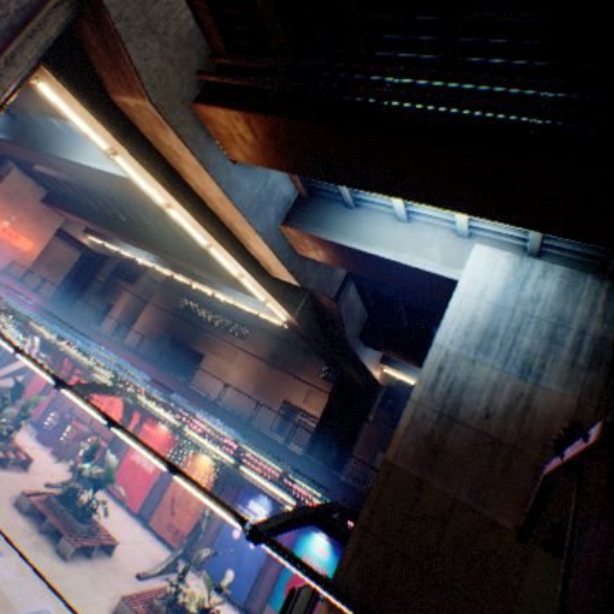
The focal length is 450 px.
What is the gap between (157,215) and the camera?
1165 inches

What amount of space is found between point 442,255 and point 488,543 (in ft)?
22.0

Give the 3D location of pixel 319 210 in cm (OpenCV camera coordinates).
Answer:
(39, -317, 1438)

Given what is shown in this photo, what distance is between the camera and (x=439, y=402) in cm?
1109

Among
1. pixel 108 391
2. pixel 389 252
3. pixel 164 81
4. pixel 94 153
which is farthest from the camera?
pixel 94 153

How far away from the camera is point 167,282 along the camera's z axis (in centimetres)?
5866

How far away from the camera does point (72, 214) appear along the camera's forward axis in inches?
1433

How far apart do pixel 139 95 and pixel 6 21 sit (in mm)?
2633

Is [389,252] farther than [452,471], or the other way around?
[389,252]

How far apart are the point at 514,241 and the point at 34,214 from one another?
40.1 metres

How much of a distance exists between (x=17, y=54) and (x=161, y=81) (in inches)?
106

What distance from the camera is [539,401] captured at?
10424 millimetres

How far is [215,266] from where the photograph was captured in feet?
96.2

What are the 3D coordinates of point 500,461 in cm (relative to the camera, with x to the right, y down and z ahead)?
(413, 326, 1026)

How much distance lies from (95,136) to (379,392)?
90.1ft

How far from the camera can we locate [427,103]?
7304 mm

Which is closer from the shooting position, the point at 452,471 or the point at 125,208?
the point at 452,471

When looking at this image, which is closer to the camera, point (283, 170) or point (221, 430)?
point (283, 170)

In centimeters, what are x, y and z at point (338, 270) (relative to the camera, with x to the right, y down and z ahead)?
(138, -164, 1964)

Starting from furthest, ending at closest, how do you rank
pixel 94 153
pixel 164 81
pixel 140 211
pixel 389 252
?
1. pixel 140 211
2. pixel 94 153
3. pixel 389 252
4. pixel 164 81

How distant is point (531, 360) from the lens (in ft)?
35.4

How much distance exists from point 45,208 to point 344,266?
35.0 meters

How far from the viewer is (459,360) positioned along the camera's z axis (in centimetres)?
1129
